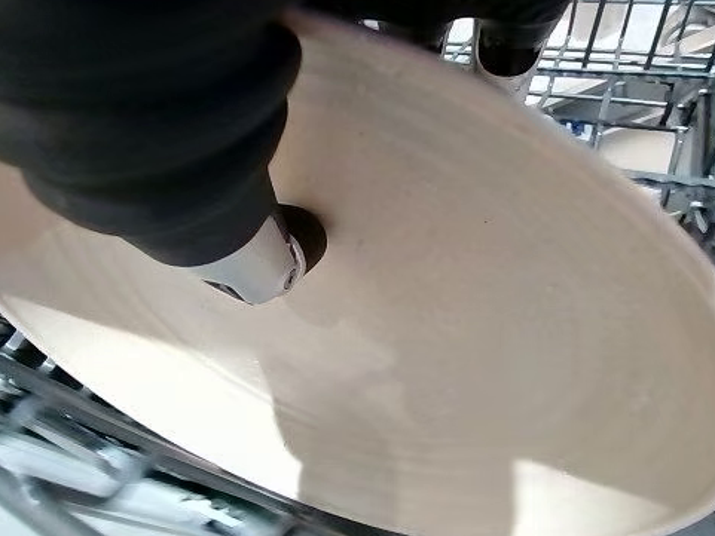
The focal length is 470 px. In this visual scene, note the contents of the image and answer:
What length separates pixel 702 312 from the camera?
0.085 metres

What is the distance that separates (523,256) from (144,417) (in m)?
0.182

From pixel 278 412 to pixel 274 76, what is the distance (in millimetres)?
171

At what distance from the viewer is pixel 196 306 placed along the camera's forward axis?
0.189 meters

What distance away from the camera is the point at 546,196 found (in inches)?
3.13

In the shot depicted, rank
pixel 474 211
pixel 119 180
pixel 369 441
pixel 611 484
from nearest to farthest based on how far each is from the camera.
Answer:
pixel 119 180, pixel 474 211, pixel 611 484, pixel 369 441

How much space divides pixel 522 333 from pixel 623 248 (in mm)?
56

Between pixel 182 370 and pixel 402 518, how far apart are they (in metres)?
0.116

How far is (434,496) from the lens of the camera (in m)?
0.193

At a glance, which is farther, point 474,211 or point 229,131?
point 474,211

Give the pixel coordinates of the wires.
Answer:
[26, 382]

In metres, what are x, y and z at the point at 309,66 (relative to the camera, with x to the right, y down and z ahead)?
(-0.007, -0.031, 0.075)

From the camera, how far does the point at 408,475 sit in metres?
0.195

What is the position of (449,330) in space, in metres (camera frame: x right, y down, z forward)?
(0.029, 0.020, 0.150)

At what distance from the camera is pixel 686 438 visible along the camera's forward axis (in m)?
0.113

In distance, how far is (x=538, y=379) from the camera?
14.4 centimetres

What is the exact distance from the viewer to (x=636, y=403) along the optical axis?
123mm

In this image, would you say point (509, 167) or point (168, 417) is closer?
point (509, 167)
